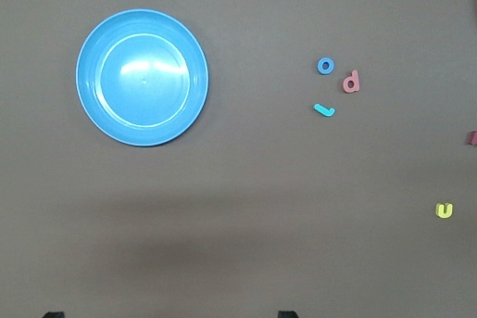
Question: Wider than 6.1 inches? I mean the blue plate @ <142, 74>.
A. No B. Yes
Answer: B

Question: What distance is the blue plate @ <142, 74> from the camera at?
A. 34 inches B. 22 inches C. 9 inches D. 14 inches
Answer: B

